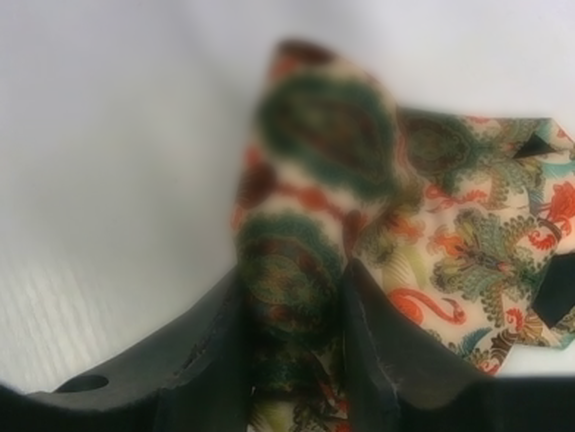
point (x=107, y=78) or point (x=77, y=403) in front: Point (x=77, y=403)
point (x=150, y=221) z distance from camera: 19.0 cm
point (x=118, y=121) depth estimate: 20.1 cm
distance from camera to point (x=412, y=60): 20.9 cm
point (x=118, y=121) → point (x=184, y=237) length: 4.8 cm
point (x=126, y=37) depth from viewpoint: 21.1 cm
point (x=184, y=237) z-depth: 18.9 cm
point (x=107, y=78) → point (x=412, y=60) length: 11.0 cm
